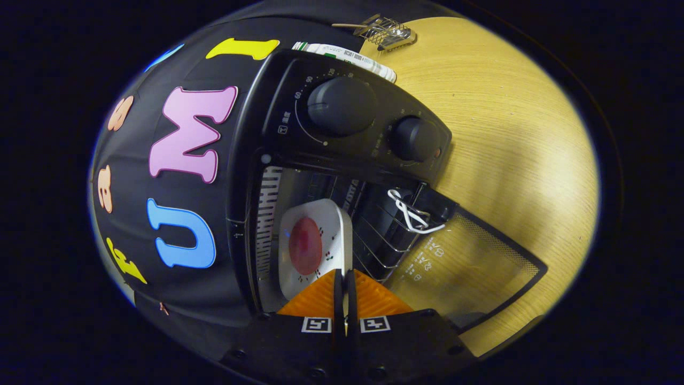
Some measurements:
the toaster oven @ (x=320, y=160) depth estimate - 9.7cm
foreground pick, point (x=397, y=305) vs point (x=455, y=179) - Point (x=397, y=305)
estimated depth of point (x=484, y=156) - 13.0cm
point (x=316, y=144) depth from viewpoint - 8.9cm
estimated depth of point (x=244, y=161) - 7.7cm
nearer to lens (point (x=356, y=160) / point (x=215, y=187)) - Point (x=356, y=160)
